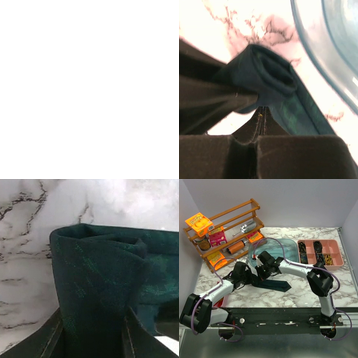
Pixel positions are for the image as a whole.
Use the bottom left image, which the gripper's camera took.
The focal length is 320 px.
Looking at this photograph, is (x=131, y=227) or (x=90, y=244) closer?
(x=90, y=244)

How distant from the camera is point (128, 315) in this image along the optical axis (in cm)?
12.3

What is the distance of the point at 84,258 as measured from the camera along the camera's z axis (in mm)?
108

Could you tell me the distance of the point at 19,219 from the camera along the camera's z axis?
16.0 centimetres

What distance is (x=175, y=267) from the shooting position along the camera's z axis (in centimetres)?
19.6

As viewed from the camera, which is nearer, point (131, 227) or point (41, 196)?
point (41, 196)

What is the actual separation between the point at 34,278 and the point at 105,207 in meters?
0.054

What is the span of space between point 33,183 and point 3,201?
17 millimetres

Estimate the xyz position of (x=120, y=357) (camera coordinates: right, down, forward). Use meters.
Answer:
(0.011, 0.033, 0.117)

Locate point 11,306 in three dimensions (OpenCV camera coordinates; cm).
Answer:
(-4.1, 2.0, 16.9)

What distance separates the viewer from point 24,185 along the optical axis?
0.157 meters

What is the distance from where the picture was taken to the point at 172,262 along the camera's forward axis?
0.640ft

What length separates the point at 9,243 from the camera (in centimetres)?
16.1

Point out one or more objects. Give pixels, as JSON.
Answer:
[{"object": "dark teal tie", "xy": [90, 277]}]

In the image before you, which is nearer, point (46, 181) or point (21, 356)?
point (21, 356)

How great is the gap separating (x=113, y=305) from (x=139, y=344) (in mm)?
19

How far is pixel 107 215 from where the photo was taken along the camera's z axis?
178 mm

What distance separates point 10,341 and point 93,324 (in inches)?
3.16
